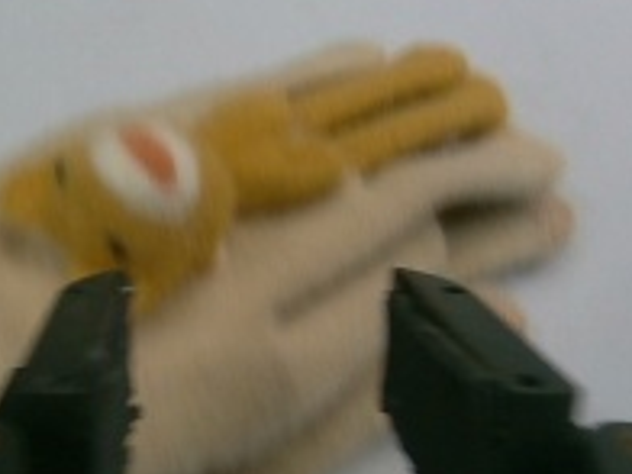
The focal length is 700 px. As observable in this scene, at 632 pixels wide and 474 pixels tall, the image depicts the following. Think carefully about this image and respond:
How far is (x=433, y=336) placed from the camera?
86 mm

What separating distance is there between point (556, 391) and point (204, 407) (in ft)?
0.281

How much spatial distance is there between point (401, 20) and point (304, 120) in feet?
0.326

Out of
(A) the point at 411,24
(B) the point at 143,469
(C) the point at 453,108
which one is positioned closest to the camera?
(B) the point at 143,469

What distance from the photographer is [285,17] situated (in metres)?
0.259

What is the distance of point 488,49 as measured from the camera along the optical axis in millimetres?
255

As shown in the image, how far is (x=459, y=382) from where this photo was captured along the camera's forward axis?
0.255 feet

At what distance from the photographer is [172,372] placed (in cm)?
14.4

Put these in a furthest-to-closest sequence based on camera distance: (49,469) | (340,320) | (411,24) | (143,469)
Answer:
(411,24), (340,320), (143,469), (49,469)

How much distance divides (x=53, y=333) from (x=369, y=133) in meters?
0.121

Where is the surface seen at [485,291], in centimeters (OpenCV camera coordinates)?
(4.3, 1.4, 18.9)

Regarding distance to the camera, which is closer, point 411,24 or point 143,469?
point 143,469

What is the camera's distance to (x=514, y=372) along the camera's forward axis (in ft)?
0.250

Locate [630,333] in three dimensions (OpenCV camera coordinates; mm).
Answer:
(77, 24, 187)

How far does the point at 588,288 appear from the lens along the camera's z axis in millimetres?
195

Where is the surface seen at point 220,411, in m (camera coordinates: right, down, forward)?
(-0.020, 0.037, 0.144)

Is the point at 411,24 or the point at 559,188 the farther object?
the point at 411,24

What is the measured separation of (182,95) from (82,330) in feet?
0.528

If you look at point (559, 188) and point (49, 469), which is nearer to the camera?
point (49, 469)

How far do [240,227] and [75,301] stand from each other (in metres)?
0.078

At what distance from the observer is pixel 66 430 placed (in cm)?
6.8

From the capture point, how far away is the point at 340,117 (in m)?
0.187

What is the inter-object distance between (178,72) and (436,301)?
0.558 feet
